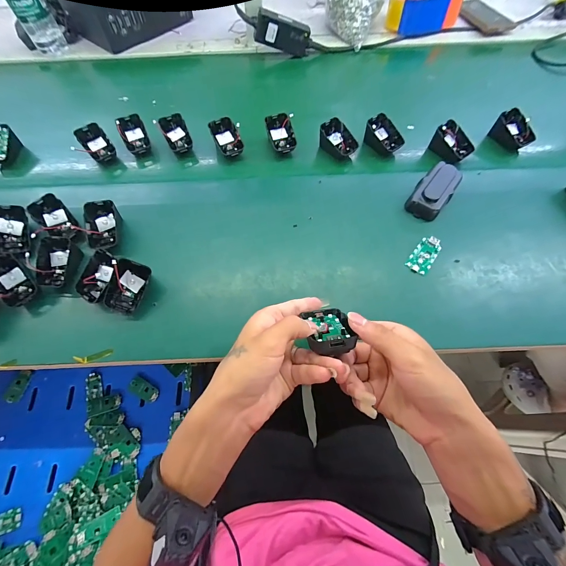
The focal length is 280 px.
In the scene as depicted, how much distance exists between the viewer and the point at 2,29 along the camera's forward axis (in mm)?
721

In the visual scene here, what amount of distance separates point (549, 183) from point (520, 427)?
2.428 feet

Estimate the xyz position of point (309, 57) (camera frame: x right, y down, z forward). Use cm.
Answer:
(6.1, -53.3, 67.3)

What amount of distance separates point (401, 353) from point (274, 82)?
0.706 metres

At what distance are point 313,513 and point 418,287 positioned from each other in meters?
0.348

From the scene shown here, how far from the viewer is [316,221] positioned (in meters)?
0.437

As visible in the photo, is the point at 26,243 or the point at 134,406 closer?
the point at 26,243

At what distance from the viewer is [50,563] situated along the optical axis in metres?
0.419

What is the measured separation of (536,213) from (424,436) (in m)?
0.432

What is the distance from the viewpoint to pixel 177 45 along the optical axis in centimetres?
66.9

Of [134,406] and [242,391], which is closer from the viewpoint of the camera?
[242,391]

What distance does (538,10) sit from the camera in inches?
29.44

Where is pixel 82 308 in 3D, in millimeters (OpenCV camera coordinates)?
(-280, 36, 377)

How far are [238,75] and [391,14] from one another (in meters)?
0.383

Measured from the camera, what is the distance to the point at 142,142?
50.3 centimetres

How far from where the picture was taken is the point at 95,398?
535 millimetres

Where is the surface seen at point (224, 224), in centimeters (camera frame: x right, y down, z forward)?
(-9.6, -9.3, 44.7)

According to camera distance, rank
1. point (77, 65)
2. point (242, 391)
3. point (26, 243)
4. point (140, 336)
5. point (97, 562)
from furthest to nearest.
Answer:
point (77, 65)
point (26, 243)
point (140, 336)
point (97, 562)
point (242, 391)

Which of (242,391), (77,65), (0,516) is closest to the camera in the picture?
(242,391)

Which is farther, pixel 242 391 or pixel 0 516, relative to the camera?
pixel 0 516

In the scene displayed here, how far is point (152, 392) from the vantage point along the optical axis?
538mm

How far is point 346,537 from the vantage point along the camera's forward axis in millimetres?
376

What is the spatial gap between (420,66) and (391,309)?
2.471 ft
